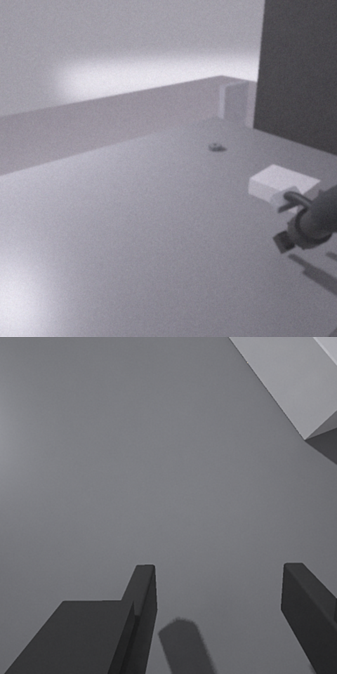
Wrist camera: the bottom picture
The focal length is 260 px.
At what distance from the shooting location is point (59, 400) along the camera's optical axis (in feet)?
0.461

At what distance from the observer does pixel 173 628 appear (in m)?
0.108

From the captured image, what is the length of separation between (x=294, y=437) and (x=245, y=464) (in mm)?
46

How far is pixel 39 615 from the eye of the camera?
3.97 inches

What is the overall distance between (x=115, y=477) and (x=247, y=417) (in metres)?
0.095

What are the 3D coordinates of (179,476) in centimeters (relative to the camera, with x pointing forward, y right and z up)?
(13.7, 0.6, 1.5)

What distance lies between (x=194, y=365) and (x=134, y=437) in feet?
0.243

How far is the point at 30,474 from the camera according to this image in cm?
12.2

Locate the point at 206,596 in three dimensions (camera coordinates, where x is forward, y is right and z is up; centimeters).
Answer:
(11.5, 1.7, -4.0)

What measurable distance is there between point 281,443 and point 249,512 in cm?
5.7

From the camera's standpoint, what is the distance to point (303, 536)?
13.8 centimetres

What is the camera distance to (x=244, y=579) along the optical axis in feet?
0.401

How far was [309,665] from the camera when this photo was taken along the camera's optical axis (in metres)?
0.112

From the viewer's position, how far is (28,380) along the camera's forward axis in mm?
141

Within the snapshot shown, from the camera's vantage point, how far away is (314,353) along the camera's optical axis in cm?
14.2

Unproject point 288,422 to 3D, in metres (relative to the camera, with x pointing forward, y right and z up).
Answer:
(0.171, 0.081, 0.055)
